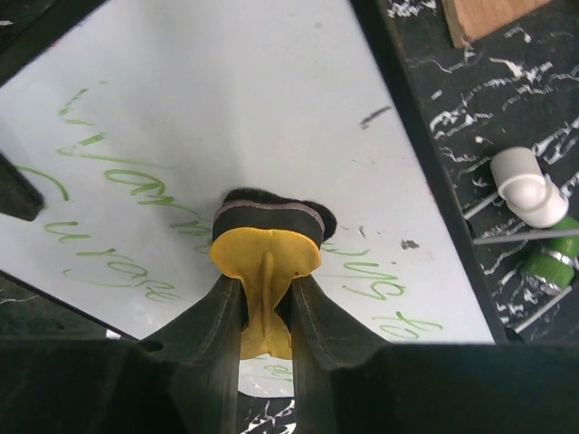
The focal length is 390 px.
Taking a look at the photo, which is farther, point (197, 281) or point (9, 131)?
point (197, 281)

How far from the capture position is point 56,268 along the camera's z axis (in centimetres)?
18.2

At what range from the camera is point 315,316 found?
91 millimetres

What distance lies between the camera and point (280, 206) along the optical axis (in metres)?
0.124

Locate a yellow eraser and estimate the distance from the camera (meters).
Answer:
[265,249], 0.119 meters

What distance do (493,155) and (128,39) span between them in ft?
1.134

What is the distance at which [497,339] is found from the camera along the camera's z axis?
194 mm

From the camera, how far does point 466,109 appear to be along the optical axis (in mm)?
336

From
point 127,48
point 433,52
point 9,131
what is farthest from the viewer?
point 433,52

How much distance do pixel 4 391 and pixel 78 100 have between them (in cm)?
9.0

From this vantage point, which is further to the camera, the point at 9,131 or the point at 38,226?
the point at 38,226

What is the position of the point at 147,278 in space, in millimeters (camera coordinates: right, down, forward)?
(-67, 29, 180)

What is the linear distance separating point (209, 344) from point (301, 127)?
2.31 inches

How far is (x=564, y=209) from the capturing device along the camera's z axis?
0.332 metres

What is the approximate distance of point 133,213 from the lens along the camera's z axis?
139 millimetres

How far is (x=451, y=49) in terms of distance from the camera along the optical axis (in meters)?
0.318

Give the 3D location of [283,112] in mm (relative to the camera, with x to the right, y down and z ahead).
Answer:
(-2, -26, 99)

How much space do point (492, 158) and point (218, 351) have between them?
0.355 metres
